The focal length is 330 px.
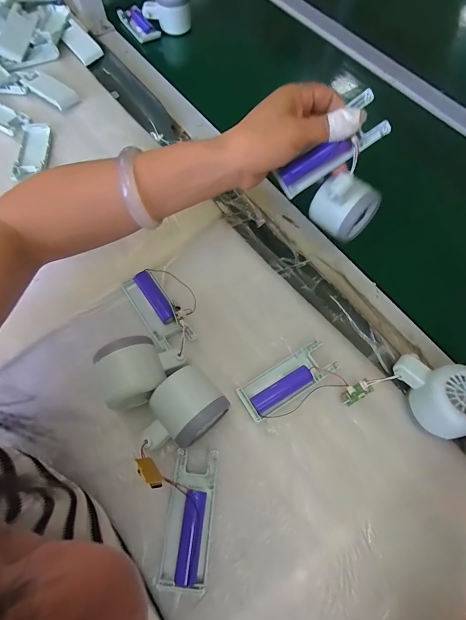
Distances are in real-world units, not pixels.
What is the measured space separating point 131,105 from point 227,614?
63.2 centimetres

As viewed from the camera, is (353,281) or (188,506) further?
(353,281)

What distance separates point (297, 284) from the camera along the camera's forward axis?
1.300 feet

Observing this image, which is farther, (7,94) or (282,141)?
(7,94)

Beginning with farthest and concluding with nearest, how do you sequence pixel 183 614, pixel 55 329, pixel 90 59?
pixel 90 59, pixel 55 329, pixel 183 614

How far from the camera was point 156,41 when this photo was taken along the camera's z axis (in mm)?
608

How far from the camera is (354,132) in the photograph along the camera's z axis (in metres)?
0.285

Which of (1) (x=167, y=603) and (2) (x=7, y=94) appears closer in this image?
(1) (x=167, y=603)

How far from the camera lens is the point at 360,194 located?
0.332 m

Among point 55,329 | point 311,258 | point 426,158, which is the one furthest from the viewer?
point 426,158

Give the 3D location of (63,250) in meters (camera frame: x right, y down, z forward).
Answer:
(-0.165, -0.058, 0.325)

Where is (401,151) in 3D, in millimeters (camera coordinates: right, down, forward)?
(340, -320, 674)

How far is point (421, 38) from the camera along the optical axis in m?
0.945

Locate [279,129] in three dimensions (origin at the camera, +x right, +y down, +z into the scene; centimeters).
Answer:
(3.8, -14.7, 27.3)

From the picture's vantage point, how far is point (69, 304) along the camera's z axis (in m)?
0.376

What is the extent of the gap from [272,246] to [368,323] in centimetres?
14.6

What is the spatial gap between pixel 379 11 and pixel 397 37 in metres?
0.093

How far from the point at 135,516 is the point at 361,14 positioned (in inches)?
50.76

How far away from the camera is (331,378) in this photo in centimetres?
33.4

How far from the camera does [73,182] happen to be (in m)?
0.297

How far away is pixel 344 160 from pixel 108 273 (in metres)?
0.279

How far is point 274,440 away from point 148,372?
0.136 meters

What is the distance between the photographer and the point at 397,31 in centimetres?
95.3
